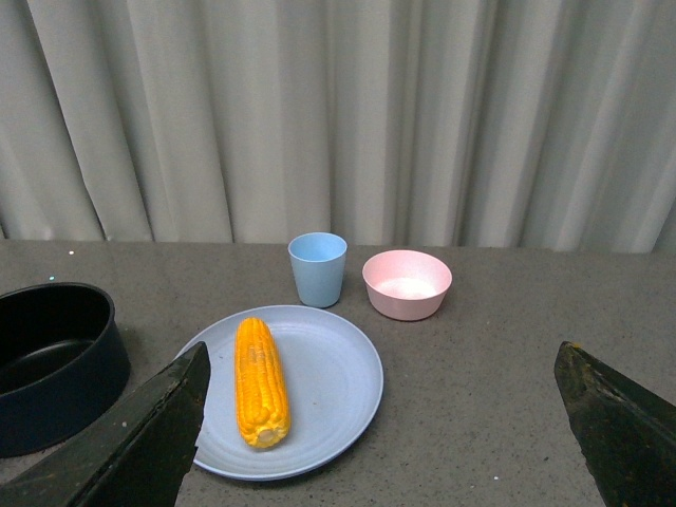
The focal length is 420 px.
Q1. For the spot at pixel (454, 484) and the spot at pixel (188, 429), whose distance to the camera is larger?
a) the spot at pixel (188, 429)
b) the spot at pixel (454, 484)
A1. b) the spot at pixel (454, 484)

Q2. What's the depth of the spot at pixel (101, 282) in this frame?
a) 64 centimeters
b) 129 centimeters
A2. a) 64 centimeters

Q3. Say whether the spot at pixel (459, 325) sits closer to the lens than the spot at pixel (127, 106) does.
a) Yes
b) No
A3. a) Yes

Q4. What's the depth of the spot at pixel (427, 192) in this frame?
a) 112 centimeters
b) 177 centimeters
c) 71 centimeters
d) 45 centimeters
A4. c) 71 centimeters

